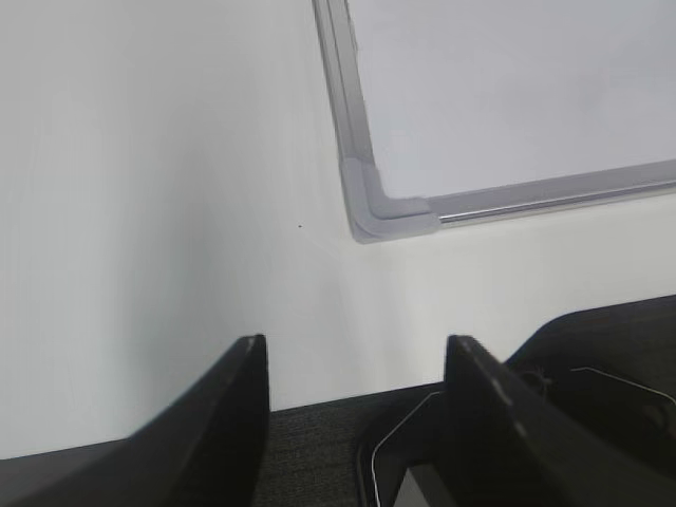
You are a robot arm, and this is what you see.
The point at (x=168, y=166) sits 31.0 cm from the camera.
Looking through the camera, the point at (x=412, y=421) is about 87.0 cm away.
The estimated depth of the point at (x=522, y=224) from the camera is 30.7 cm.
